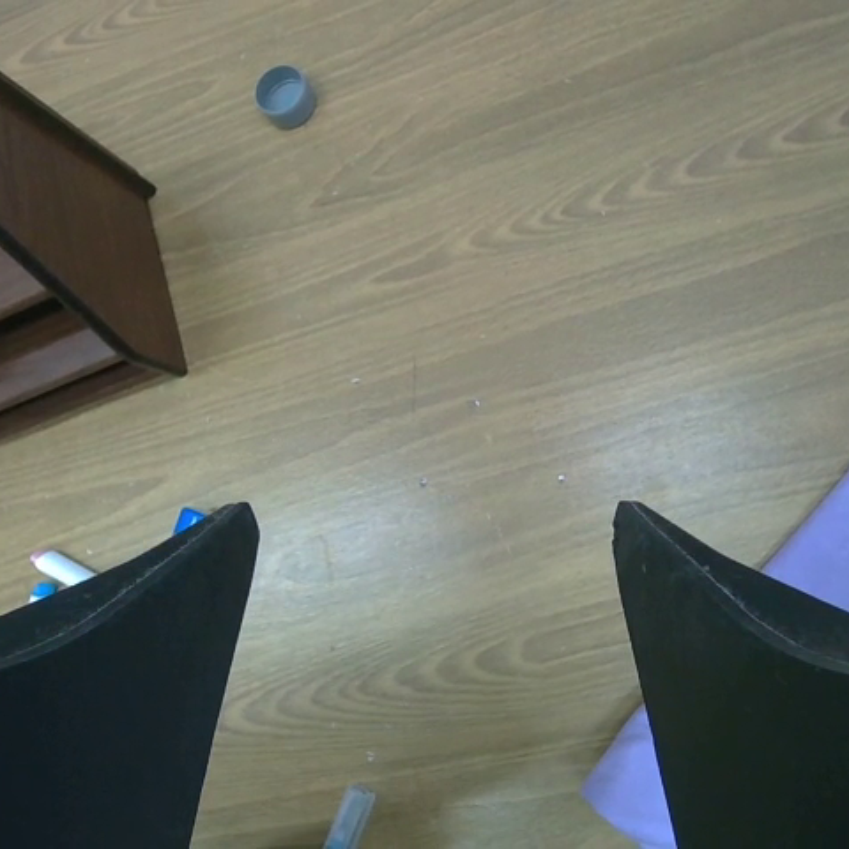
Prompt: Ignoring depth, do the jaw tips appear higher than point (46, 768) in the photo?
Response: Yes

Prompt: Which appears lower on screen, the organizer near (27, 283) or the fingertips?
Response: The fingertips

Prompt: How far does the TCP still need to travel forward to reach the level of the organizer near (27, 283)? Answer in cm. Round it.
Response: 19 centimeters

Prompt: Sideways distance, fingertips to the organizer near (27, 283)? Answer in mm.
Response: Left: 201 millimeters

